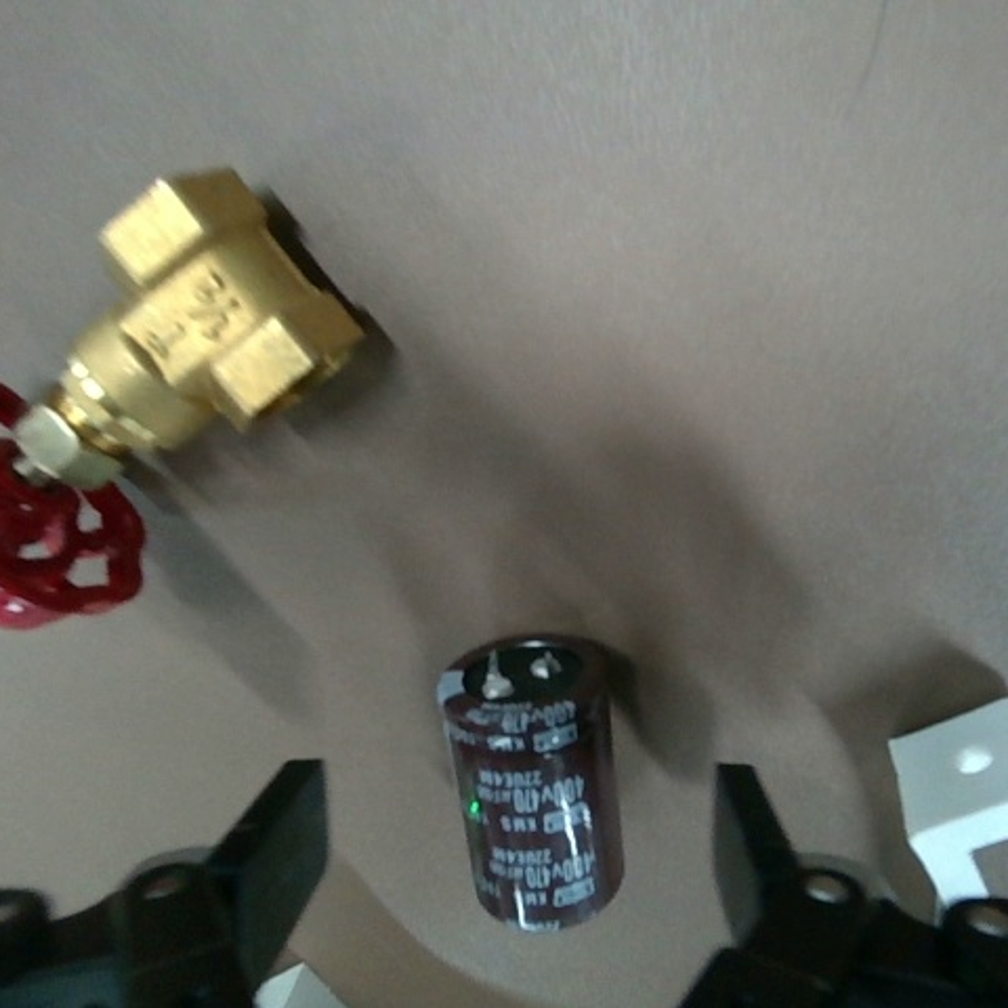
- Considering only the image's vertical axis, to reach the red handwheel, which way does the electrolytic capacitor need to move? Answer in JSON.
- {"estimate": "up"}
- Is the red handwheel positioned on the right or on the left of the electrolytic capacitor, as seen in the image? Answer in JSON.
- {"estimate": "left"}
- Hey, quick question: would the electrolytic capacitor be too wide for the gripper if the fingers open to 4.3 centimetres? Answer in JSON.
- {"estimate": false}
